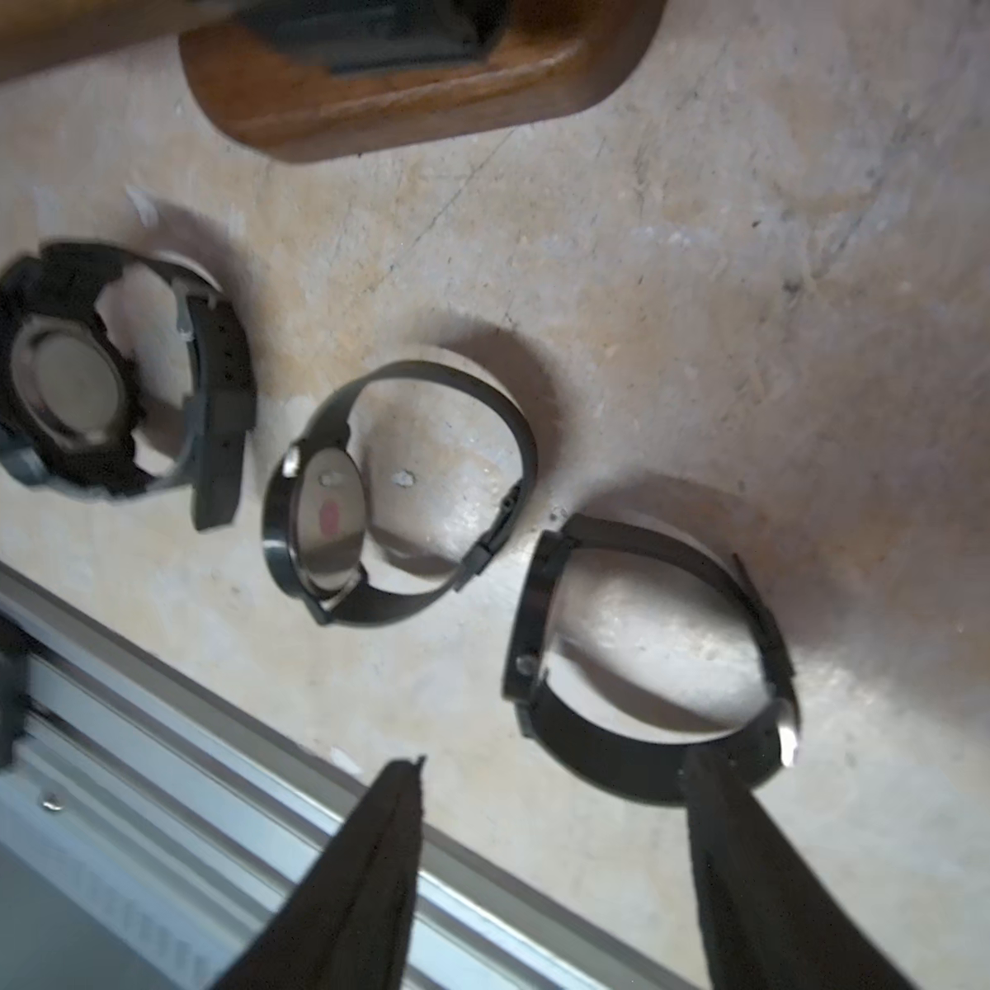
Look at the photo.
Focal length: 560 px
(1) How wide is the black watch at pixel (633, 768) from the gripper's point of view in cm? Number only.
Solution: 6.7
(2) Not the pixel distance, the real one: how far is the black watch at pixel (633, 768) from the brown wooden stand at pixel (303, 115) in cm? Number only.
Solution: 17.5
